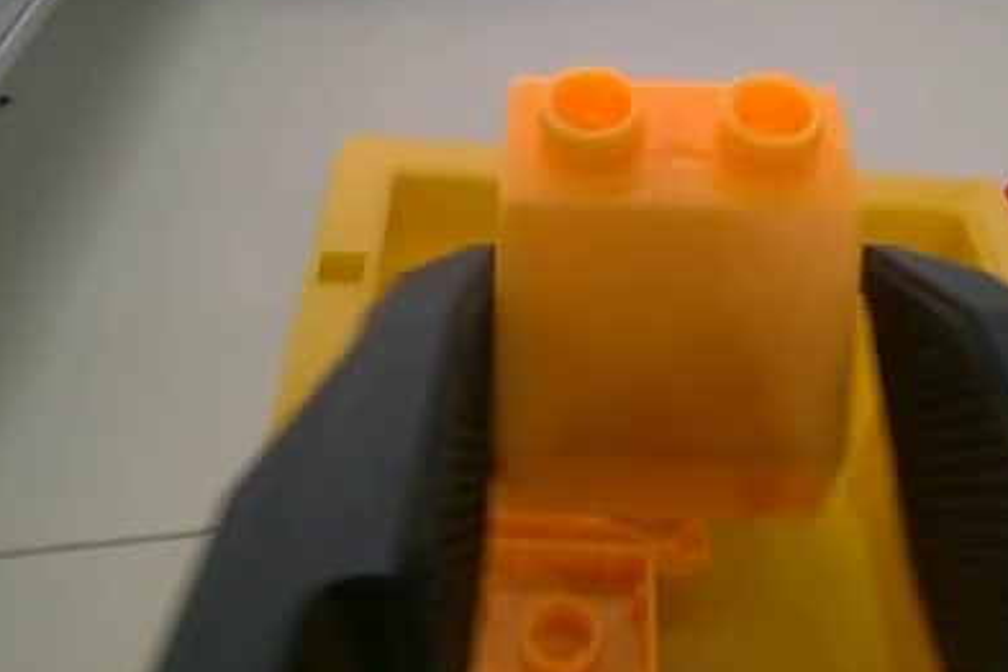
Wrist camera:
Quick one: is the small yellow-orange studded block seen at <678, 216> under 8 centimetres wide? yes
